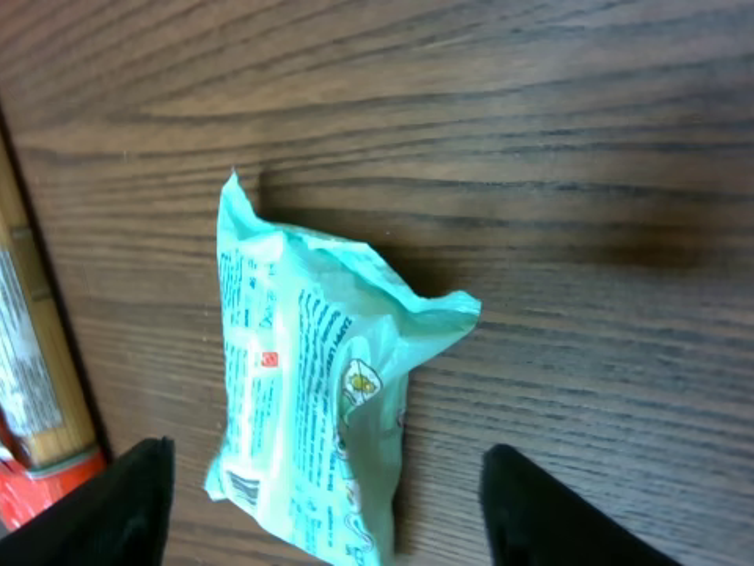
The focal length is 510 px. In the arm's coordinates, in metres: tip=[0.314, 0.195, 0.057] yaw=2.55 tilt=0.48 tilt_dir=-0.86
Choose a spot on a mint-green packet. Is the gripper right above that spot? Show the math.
Mint-green packet: pixel (330, 327)
Going straight down, the gripper lands at: (386, 393)
Gap right in the image: about -0.015 m
Gap up in the image: about 0.014 m
Image right, in the arm's axes = (cos(yaw), sin(yaw)) = (cos(2.55), sin(2.55)) = (-0.830, 0.558)
Image up, in the arm's axes = (-sin(yaw), cos(yaw)) = (-0.558, -0.830)
Move = gap right * image right + gap up * image up = -0.015 * (-0.830, 0.558) + 0.014 * (-0.558, -0.830) = (0.005, -0.020) m
New position = tip + move = (0.314, 0.195) + (0.005, -0.020) = (0.319, 0.175) m
Length of the move = sqrt(0.005^2 + (-0.020)^2) = 0.021 m
Lined up (within 0.02 m)? 0.021 >= 0.02, so no
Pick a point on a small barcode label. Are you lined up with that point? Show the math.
Small barcode label: pixel (244, 486)
Going straight down, the gripper lands at: (386, 393)
Gap right in the image: about -0.054 m
Gap up in the image: about -0.056 m
Image right, in the arm's axes = (cos(yaw), sin(yaw)) = (cos(2.55), sin(2.55)) = (-0.830, 0.558)
Image up, in the arm's axes = (-sin(yaw), cos(yaw)) = (-0.558, -0.830)
Move = gap right * image right + gap up * image up = -0.054 * (-0.830, 0.558) + (-0.056) * (-0.558, -0.830) = (0.076, 0.016) m
New position = tip + move = (0.314, 0.195) + (0.076, 0.016) = (0.390, 0.211) m
Length of the move = sqrt(0.076^2 + 0.016^2) = 0.078 m
Lined up (within 0.02 m)? 0.078 >= 0.02, so no
